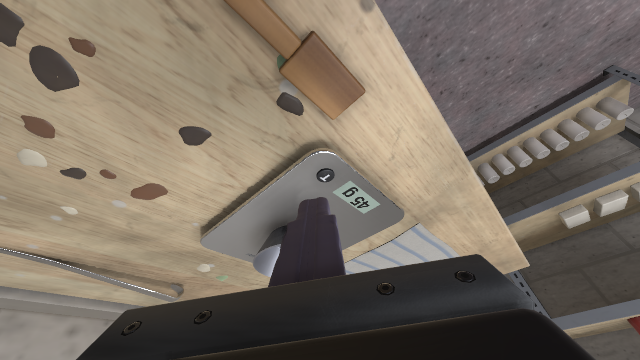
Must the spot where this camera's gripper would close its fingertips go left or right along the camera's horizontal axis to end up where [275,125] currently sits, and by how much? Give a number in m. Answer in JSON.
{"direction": "left", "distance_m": 0.036}

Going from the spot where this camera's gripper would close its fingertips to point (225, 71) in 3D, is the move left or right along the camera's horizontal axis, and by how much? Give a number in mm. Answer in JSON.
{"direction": "left", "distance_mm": 65}

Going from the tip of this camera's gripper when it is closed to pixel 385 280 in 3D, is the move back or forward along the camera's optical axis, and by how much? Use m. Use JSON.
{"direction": "back", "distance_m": 0.118}

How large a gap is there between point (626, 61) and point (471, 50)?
0.834 metres

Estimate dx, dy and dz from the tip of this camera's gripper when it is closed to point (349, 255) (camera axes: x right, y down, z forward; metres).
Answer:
(0.053, 0.104, 0.224)

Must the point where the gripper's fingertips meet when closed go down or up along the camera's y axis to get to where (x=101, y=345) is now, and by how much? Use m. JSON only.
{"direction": "down", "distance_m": 0.018}

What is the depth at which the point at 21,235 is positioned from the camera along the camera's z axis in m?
0.282

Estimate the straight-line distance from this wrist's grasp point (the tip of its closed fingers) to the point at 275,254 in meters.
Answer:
0.162

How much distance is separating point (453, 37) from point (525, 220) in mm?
897

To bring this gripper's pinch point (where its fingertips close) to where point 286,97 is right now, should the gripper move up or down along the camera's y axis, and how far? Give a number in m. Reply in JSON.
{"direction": "up", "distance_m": 0.091}

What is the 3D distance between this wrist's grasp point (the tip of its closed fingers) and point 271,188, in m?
0.075

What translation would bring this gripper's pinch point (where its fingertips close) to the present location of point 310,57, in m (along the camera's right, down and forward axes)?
(-0.004, -0.110, -0.019)

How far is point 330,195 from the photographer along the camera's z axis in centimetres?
25.9

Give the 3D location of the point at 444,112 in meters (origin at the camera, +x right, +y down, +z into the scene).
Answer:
(0.661, -0.358, 1.269)

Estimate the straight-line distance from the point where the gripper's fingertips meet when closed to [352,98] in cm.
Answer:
9.5

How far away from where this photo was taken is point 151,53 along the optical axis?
0.160 m

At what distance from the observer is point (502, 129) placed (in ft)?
4.578

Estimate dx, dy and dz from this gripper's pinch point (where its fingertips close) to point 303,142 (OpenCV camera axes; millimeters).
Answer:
(-13, -61, 42)

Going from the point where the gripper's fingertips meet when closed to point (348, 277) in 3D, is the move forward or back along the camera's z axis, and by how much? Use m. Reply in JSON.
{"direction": "back", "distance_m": 0.114}

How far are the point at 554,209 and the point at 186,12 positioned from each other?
4.902 ft
